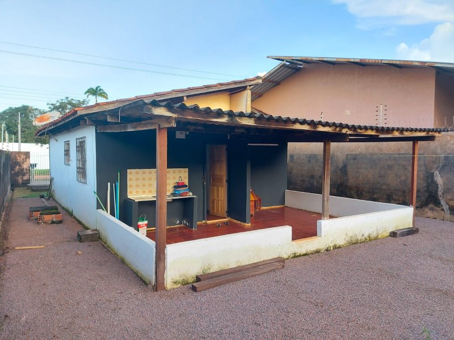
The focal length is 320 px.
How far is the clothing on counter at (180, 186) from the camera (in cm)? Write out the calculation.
Edges: (173, 187), (188, 186)
Physical size ≈ 33.7 cm
Size in the image = √((188 - 173)² + (187 - 186)²) = 15 px
Distance from the camera = focal length × physical size / size in the image = 320 × 33.7 / 15 = 718.9 cm
